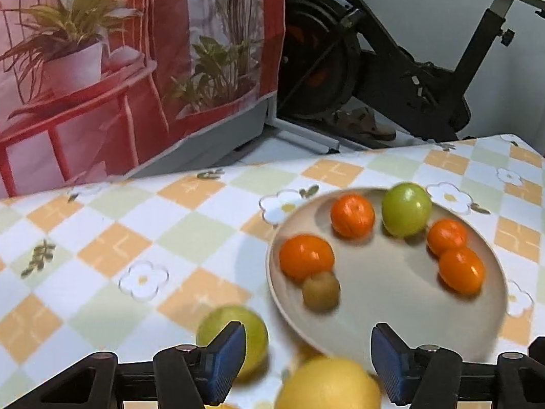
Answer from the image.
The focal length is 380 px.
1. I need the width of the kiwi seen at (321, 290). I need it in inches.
That'd be about 1.1 inches.
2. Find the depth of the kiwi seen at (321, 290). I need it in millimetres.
Approximately 281 millimetres.
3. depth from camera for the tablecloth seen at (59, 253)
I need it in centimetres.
It's about 31.4 centimetres away.
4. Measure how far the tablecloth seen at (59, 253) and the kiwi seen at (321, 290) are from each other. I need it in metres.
About 0.253 metres, straight-line.
